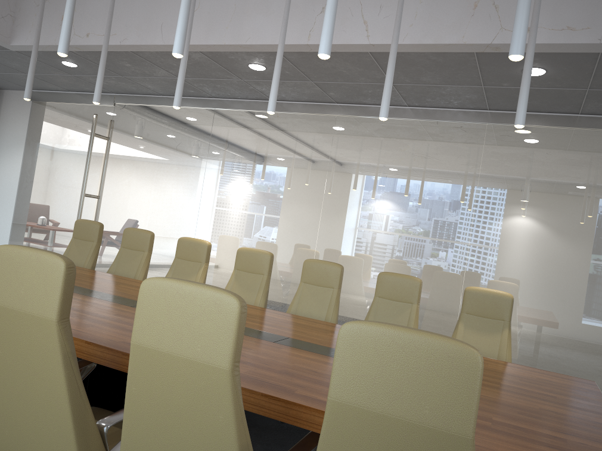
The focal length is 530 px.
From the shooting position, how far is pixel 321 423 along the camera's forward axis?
2.28m

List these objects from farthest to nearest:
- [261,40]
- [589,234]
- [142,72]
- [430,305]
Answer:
[142,72] > [430,305] > [589,234] > [261,40]

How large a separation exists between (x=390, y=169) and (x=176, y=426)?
18.1 feet

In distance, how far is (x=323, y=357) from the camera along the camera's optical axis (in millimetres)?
3290

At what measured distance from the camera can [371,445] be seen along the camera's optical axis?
62.8 inches

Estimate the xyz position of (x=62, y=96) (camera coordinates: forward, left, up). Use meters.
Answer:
(9.40, 4.25, 2.31)

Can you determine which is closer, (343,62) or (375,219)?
(343,62)

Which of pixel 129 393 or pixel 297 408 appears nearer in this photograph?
pixel 129 393

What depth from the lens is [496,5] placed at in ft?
14.8

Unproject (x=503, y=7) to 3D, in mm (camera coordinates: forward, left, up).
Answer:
(4482, -1717, 1853)

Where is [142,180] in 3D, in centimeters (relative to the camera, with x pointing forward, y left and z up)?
(858, 258, 73)

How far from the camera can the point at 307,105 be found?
7.49 meters

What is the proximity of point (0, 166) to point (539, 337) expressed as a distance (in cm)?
957

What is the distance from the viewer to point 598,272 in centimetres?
596

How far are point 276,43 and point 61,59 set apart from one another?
361cm

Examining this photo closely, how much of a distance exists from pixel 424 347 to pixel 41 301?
153 cm

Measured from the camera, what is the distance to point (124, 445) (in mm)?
2055

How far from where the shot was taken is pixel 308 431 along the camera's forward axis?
4466 millimetres

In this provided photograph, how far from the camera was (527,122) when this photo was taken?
634cm

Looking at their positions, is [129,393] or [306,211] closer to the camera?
[129,393]

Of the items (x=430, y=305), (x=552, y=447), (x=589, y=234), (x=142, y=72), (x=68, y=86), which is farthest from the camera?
(x=68, y=86)

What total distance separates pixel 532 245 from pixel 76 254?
5543 mm

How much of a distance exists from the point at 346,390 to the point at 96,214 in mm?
8161
